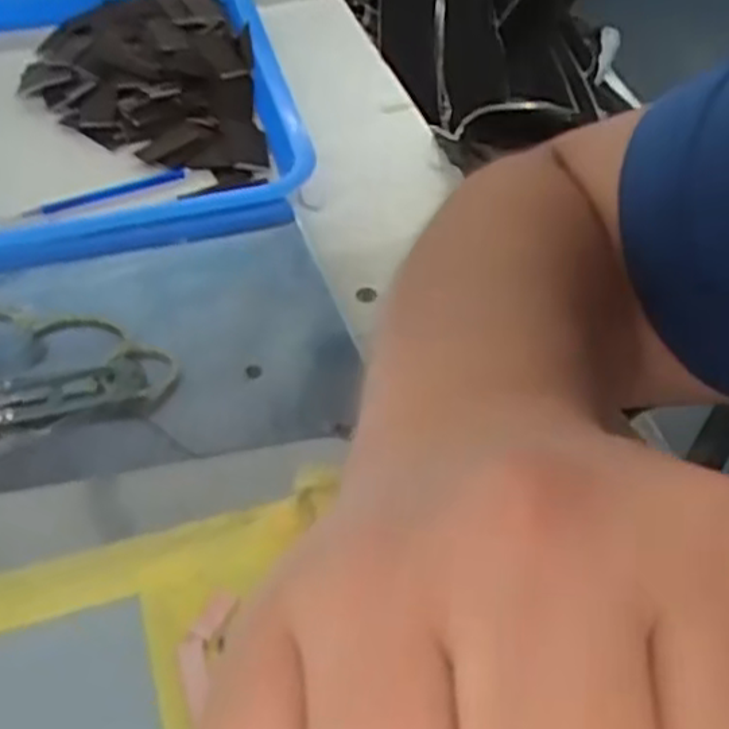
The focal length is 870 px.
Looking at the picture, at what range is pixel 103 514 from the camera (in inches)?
14.47

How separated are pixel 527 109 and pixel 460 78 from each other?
26.8cm

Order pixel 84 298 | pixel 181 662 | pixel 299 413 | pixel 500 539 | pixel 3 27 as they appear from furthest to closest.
pixel 3 27
pixel 84 298
pixel 299 413
pixel 181 662
pixel 500 539

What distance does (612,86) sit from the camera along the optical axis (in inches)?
39.80

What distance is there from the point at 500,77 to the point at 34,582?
65.7cm

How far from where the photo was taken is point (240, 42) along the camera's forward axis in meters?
0.60

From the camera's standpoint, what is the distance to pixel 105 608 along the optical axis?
0.33 meters

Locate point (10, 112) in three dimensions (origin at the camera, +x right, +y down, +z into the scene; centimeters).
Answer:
(-22.8, -16.2, 56.9)

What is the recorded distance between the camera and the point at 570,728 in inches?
3.87

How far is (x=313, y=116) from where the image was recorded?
0.54 m

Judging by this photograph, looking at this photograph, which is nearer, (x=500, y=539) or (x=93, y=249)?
(x=500, y=539)

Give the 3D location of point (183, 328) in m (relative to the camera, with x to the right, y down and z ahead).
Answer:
(-0.089, -0.018, 0.430)

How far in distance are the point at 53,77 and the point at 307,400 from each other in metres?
0.32

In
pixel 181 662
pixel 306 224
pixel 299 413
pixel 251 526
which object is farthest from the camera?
pixel 306 224

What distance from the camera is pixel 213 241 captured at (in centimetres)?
47.7

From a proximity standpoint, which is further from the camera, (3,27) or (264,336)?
(3,27)

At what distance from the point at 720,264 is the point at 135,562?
0.24 meters

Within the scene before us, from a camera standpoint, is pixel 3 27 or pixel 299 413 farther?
pixel 3 27

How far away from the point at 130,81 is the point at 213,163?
0.09m

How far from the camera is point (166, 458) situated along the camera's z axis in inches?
15.17

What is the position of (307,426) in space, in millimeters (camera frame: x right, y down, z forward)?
(-25, 28, 390)

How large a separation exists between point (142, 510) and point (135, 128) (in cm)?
28.5

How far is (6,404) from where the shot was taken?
392 millimetres
